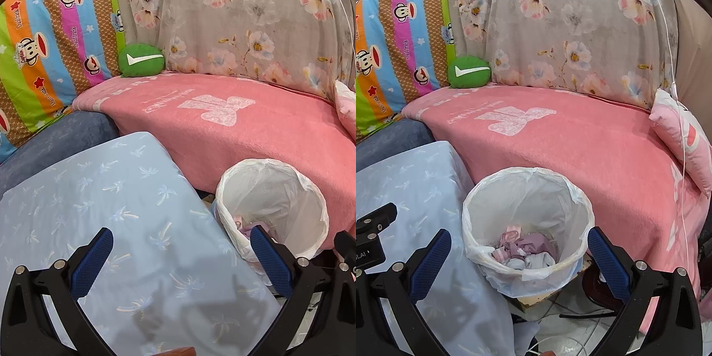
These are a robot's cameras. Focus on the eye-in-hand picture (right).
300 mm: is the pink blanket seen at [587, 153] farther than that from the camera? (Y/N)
Y
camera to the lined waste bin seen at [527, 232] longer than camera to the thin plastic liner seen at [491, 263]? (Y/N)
Y
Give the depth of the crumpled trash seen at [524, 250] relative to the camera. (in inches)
approximately 16.1 in
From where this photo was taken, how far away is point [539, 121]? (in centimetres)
approximately 54.8 cm
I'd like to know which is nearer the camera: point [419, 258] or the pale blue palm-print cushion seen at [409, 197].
point [419, 258]
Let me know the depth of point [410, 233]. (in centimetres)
approximately 25.9 cm
